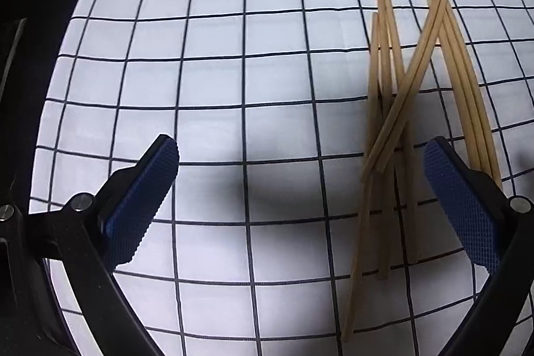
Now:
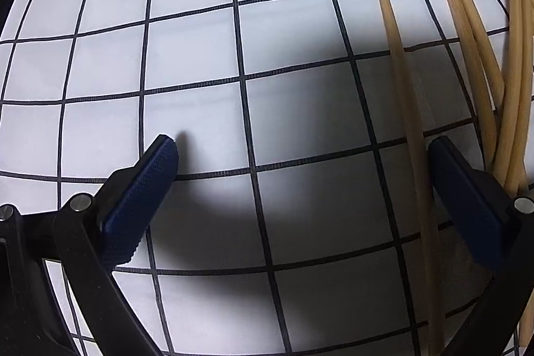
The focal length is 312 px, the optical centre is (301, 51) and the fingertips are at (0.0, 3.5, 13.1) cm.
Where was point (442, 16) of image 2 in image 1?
[372, 34]
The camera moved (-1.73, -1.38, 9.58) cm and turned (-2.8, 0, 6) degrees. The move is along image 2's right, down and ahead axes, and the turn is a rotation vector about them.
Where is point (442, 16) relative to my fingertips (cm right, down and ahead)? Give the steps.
Same point in image 1: (372, 34)
Lens distortion: too large to triangulate
Depth ~ 14.3 cm
Right of the camera ~ 7.0 cm
Down from the camera ~ -1.7 cm
Offset = (right, down, depth) - fingertips = (7.0, -1.7, 14.3) - (0.0, 3.5, 13.1) = (7.0, -5.2, 1.2) cm
Would the fingertips close on that exact spot? no
